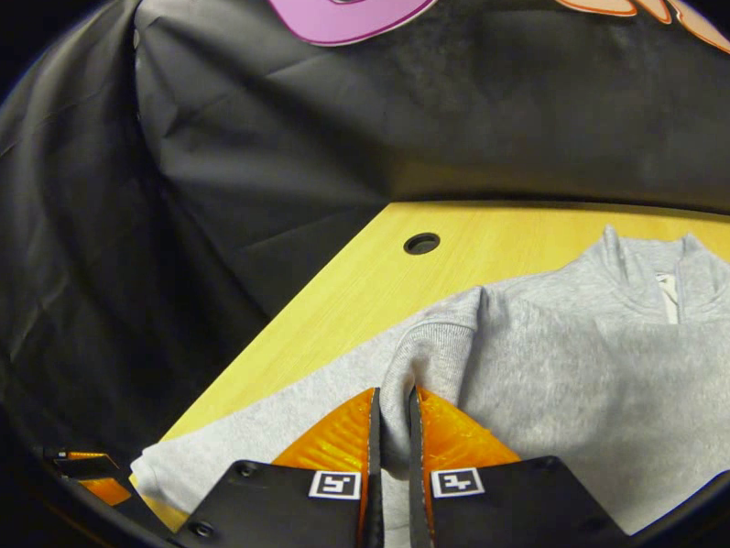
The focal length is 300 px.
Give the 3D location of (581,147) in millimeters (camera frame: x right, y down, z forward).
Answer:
(296, -200, 290)

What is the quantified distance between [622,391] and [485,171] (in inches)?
15.60

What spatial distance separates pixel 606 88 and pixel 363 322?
1.515ft

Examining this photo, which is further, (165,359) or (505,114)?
(165,359)

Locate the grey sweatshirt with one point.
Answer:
[633, 386]

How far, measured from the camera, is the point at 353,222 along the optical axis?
563 mm

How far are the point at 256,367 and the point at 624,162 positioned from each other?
58.3 cm

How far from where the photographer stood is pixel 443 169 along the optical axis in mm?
438

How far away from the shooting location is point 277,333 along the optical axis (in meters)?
0.359

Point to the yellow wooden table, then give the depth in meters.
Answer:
[357, 295], 0.366 meters

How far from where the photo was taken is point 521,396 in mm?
167

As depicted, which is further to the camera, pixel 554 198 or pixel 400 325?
pixel 554 198

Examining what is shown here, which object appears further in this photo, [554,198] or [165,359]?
[165,359]

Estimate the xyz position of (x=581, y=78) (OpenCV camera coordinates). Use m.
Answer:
(0.258, -0.277, 0.206)

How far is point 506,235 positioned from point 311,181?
0.362 meters

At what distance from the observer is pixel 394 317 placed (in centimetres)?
31.6

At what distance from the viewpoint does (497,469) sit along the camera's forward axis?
0.196 feet

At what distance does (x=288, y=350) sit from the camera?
32.4 cm

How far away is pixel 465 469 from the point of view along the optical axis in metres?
0.064
